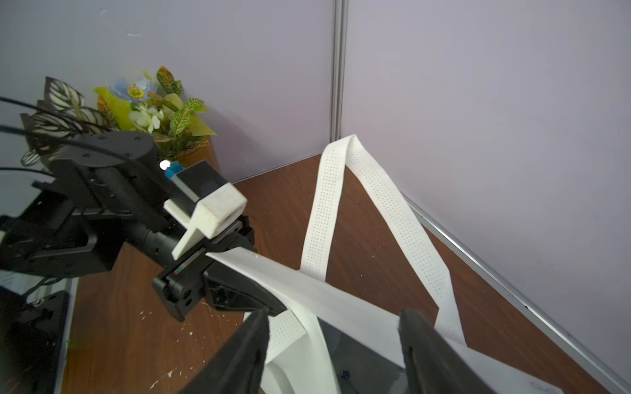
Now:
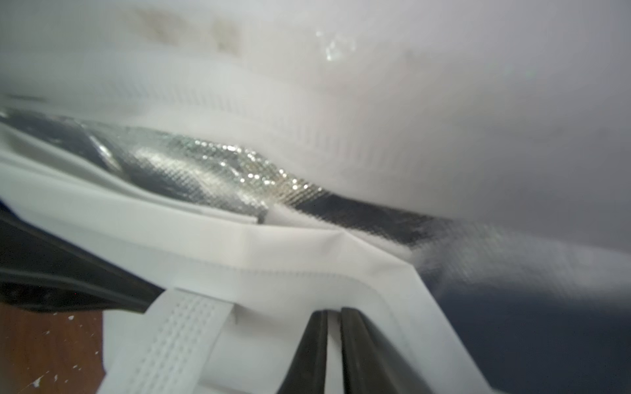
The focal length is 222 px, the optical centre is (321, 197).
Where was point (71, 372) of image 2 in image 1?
[187, 375]
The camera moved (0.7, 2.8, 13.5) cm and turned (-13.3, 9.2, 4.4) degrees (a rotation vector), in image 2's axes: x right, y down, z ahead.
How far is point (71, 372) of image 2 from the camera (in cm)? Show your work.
In image 1: (187, 375)
Lens distortion: small, but non-square pixels can throw off triangulation
Depth ≈ 23.0 cm
